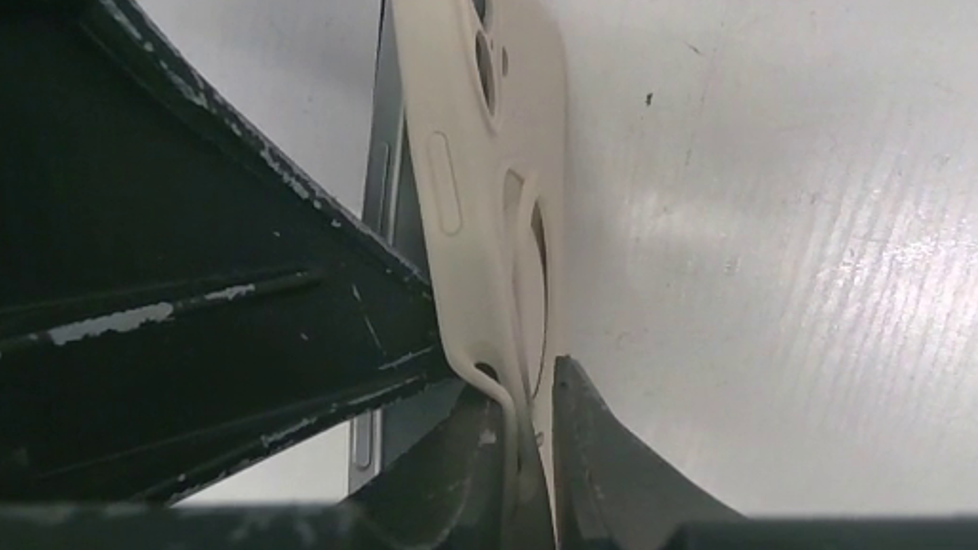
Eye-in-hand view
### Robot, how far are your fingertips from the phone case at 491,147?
about 45 mm

